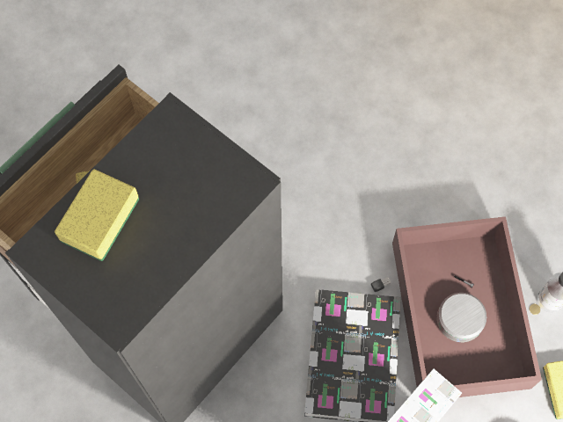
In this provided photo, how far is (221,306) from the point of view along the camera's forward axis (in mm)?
1368

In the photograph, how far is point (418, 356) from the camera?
1.64 metres

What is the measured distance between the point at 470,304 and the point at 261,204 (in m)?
0.64

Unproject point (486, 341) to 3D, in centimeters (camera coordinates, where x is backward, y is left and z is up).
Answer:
(-171.5, -36.8, -23.4)

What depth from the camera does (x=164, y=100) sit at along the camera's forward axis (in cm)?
125.7

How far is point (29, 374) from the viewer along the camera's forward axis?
1.70 meters

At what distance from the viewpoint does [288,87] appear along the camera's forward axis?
1919 millimetres

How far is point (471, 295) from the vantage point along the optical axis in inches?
67.38

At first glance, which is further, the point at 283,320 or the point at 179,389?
the point at 283,320

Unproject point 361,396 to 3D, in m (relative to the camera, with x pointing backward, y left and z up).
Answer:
(-1.649, -0.137, -0.321)

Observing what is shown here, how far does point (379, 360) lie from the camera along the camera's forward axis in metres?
1.67

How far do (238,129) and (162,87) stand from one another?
182 millimetres

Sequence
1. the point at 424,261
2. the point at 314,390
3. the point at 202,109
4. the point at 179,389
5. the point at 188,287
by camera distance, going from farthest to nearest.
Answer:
the point at 202,109
the point at 424,261
the point at 314,390
the point at 179,389
the point at 188,287

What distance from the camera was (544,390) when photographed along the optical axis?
5.524 feet

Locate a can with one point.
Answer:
(461, 317)

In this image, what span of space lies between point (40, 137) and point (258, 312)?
48.9 cm

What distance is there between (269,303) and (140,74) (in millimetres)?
599

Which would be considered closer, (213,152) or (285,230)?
(213,152)
